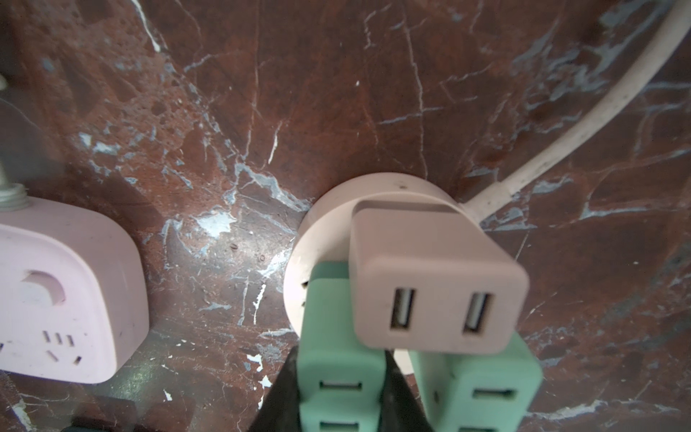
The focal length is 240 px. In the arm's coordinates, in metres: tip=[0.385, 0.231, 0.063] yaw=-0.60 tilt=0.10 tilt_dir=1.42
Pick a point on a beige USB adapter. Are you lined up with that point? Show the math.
Beige USB adapter: pixel (430, 284)
Spot straight below the gripper: (333, 356)
Offset right in the picture ~ 0.023 m
Offset up in the picture ~ 0.047 m
Picture right, in the arm's axes = (cos(yaw), sin(yaw)) = (cos(-0.60), sin(-0.60)) = (0.825, -0.565)
Picture up, in the arm's axes = (-sin(yaw), cos(yaw)) = (0.565, 0.825)
Move = offset right * picture right + offset up * picture up = 0.023 * (0.825, -0.565) + 0.047 * (0.565, 0.825) = (0.046, 0.026) m
New position = tip + move = (0.385, 0.231) + (0.046, 0.026) = (0.431, 0.257) m
Length of the move = sqrt(0.046**2 + 0.026**2) = 0.053 m
Lined up (within 0.02 m)? 0.053 >= 0.02, so no
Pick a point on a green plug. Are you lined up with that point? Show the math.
Green plug: pixel (340, 358)
Spot straight below the gripper: (333, 356)
Offset right in the picture ~ 0.003 m
Offset up in the picture ~ 0.023 m
Picture right, in the arm's axes = (cos(yaw), sin(yaw)) = (cos(-0.60), sin(-0.60)) = (0.825, -0.565)
Picture up, in the arm's axes = (-sin(yaw), cos(yaw)) = (0.565, 0.825)
Move = offset right * picture right + offset up * picture up = 0.003 * (0.825, -0.565) + 0.023 * (0.565, 0.825) = (0.015, 0.017) m
New position = tip + move = (0.385, 0.231) + (0.015, 0.017) = (0.400, 0.248) m
Length of the move = sqrt(0.015**2 + 0.017**2) = 0.023 m
Lined up (within 0.02 m)? 0.023 >= 0.02, so no
